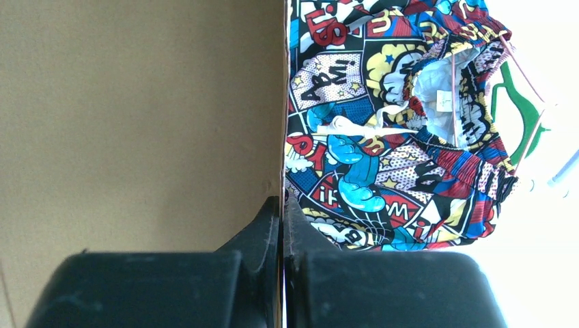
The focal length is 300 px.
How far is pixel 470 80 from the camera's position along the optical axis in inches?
17.68

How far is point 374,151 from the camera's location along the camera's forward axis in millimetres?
475

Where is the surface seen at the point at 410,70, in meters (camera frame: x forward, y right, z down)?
(0.452, 0.191, -0.149)

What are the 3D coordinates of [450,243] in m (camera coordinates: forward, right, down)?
(0.436, 0.246, 0.113)

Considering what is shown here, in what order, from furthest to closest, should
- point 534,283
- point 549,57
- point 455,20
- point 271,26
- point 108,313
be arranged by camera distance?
point 534,283 → point 549,57 → point 455,20 → point 271,26 → point 108,313

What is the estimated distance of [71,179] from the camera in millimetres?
166

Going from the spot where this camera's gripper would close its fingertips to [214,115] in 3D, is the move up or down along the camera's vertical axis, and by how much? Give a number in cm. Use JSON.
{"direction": "up", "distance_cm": 4.6}

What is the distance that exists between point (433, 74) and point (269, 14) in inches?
16.77

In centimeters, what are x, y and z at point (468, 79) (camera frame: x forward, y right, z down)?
(45.3, 28.3, -13.6)

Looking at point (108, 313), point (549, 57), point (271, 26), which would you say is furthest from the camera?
point (549, 57)

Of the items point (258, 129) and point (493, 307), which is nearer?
point (493, 307)

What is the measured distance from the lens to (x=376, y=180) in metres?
0.486

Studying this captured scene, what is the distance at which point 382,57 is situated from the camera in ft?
1.599

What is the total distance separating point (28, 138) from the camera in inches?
6.41

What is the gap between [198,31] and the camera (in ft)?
0.496

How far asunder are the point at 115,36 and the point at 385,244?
0.441 metres

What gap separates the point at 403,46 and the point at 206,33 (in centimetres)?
41.8

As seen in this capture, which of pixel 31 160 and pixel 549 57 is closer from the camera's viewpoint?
pixel 31 160

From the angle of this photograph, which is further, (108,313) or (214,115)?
(214,115)

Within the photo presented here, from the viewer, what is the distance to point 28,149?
0.539 ft

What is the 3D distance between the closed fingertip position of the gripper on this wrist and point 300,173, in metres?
0.354

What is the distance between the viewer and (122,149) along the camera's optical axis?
16.4cm

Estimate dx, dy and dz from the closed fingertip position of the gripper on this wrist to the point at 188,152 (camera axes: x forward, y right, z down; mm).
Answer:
(12, -50, -26)

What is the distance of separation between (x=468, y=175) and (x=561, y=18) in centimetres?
32.1

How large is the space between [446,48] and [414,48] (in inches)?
2.05

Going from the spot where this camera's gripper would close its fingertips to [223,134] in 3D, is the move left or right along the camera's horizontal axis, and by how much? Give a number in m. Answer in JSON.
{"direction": "left", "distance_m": 0.030}

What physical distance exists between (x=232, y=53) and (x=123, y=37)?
5.8 cm
